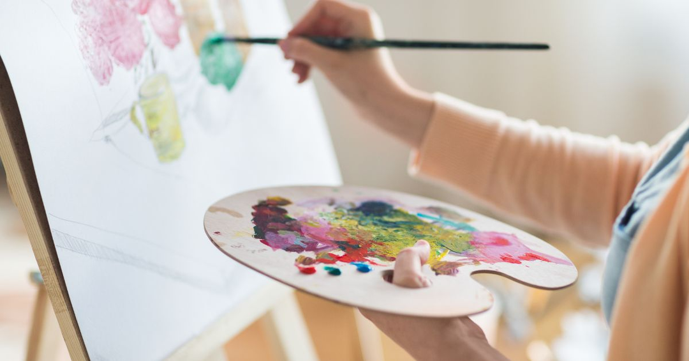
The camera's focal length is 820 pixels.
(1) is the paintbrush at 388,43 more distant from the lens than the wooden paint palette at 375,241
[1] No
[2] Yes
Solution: [2]
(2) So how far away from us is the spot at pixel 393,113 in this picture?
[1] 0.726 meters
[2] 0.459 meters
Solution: [1]
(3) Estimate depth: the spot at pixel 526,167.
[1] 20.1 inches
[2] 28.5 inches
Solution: [2]
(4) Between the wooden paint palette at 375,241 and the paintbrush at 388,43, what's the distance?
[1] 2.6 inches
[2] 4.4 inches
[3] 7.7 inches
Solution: [3]
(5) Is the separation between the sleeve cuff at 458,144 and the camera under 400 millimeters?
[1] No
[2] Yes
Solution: [1]
